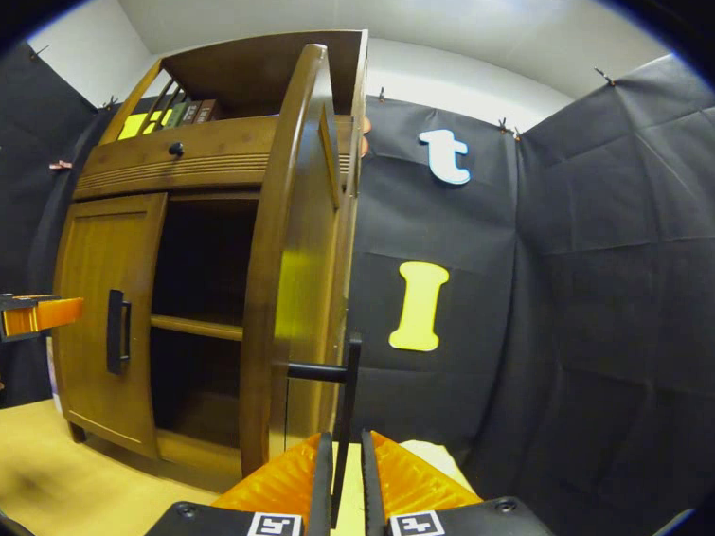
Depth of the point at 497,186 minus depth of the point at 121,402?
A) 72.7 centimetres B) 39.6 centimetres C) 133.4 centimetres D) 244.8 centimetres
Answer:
A
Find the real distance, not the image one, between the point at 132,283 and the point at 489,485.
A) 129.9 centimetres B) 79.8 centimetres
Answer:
A
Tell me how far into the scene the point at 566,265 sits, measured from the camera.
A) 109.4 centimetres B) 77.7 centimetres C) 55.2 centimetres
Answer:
B
